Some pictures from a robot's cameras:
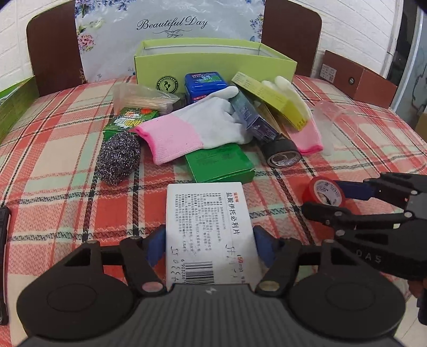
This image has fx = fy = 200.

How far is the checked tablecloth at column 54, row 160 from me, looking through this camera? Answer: 20.4 centimetres
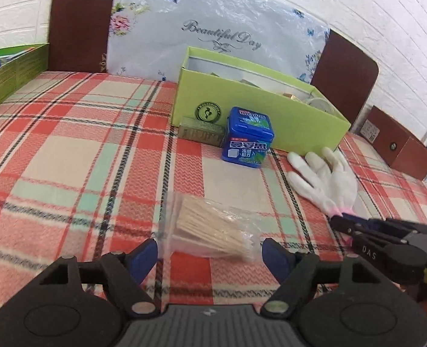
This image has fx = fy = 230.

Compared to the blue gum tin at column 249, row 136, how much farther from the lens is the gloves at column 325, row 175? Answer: 4.0 centimetres
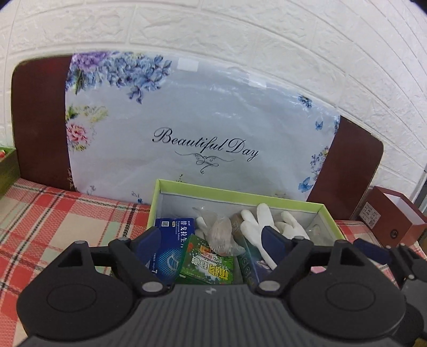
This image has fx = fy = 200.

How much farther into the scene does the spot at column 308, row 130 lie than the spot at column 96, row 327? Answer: 27.4 centimetres
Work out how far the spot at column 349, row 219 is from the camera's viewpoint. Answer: 46.0 centimetres
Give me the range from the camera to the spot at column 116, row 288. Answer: 5.6 centimetres
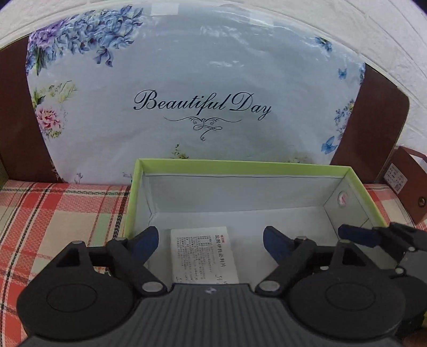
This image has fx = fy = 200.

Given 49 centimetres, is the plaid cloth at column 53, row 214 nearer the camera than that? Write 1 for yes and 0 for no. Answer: 1
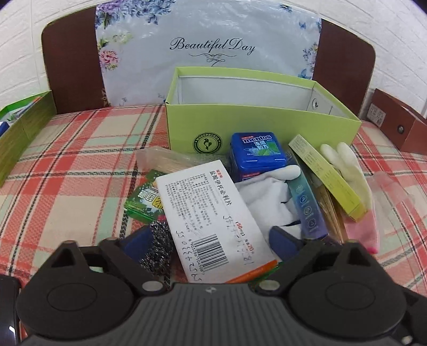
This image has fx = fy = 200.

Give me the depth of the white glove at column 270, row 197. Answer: 18.1 centimetres
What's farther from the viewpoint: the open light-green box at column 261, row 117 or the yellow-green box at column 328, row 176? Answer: the open light-green box
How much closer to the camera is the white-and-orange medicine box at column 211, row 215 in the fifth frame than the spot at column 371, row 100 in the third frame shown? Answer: 15.3 centimetres
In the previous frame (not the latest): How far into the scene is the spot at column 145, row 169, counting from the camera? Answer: 19.4 centimetres
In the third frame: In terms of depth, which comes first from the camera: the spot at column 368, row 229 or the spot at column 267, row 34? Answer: the spot at column 267, row 34
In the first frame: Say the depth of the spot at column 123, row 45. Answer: 36.6 centimetres
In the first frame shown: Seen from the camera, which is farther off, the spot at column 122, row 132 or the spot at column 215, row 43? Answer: the spot at column 215, row 43
